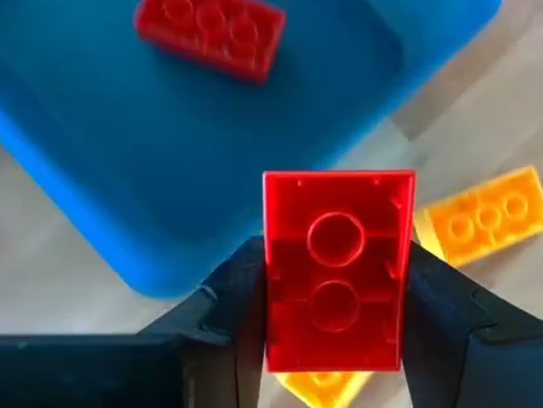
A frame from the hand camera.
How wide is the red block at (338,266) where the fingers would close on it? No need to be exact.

3 centimetres.

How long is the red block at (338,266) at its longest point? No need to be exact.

5 centimetres.

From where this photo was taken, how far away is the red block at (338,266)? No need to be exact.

9 centimetres.

